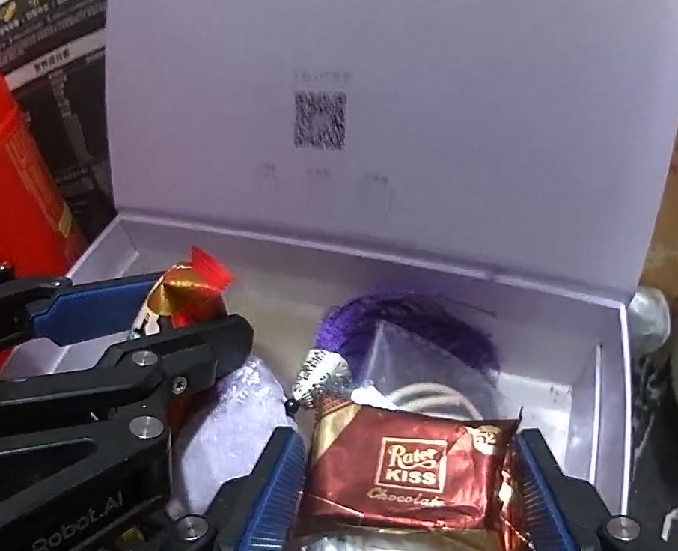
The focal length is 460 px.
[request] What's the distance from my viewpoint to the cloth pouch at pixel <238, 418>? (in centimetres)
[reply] The camera is separated from the cloth pouch at pixel <238, 418> by 13.6 centimeters.
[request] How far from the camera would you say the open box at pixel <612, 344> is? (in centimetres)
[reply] In this image, the depth of the open box at pixel <612, 344> is roughly 12.9 centimeters.
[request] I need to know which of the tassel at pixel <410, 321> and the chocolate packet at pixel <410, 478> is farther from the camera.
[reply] Between the chocolate packet at pixel <410, 478> and the tassel at pixel <410, 321>, the one that lies farther from the camera is the tassel.
